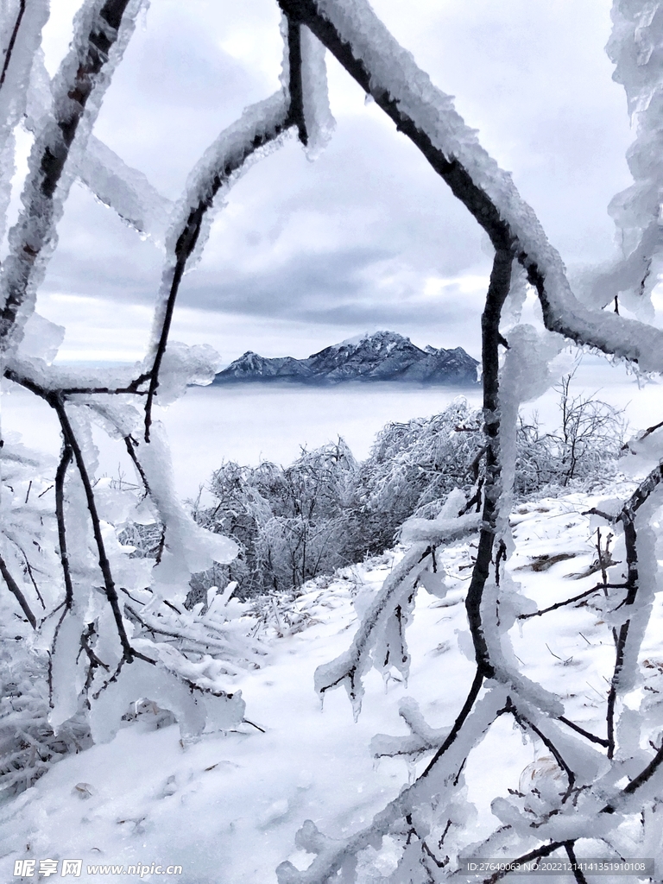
<question>Estimate how far from the lens the thin black twig seen at (63, 524) is. Tell me briefly.</question>
<answer>Around 659 mm.</answer>
<question>Estimate how far from the lens the spot at (417, 111) is. Tell me briefly.</question>
<answer>Around 443 mm.</answer>
<question>Estimate how far from the lens the spot at (152, 687) is. Tell me briefly.</question>
<answer>Around 709 mm.</answer>
<question>Estimate how far from the lens the spot at (417, 97) is. Tell me briefly.</question>
<answer>Around 440 mm.</answer>
<question>Estimate how far from the lens the spot at (199, 222) is. Tell me briefly.</question>
<answer>Around 510 mm.</answer>
<question>Estimate how far the thin black twig seen at (63, 524) lies from the spot at (417, 97) in the physical scene. Tell me briefly.</question>
<answer>533 mm or so.</answer>
<question>The spot at (417, 111) from the spot at (152, 687), distance? Tell me briefly.</question>
<answer>Approximately 645 mm.</answer>
